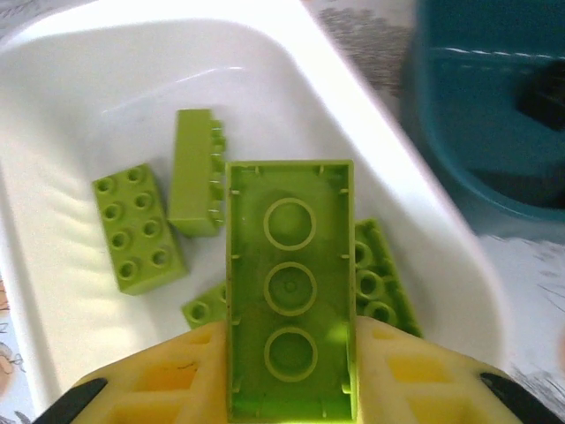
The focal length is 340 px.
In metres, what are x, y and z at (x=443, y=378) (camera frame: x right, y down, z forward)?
(0.030, 0.032, 0.066)

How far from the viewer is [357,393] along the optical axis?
7.7 cm

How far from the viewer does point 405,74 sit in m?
0.21

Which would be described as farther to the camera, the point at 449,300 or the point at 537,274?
the point at 537,274

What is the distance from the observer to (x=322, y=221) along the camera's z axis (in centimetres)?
8.6

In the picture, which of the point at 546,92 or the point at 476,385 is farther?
the point at 546,92

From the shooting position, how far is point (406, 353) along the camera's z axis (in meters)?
0.07

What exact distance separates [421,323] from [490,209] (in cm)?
6.6

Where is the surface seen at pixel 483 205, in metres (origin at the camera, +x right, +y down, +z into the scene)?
(0.084, -0.003, 0.145)

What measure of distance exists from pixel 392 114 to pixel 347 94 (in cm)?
7.7

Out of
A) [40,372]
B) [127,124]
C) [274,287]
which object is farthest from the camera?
[127,124]

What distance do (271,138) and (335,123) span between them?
47 mm

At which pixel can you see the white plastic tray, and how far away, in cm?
[132,71], 20.5 cm

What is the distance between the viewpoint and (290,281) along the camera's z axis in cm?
8.4

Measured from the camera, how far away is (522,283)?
0.19 metres

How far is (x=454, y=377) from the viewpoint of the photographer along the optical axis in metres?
0.06

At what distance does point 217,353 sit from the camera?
0.07 meters

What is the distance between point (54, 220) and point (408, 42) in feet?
0.84

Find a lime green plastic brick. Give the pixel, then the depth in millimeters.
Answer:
(290,265), 82 millimeters
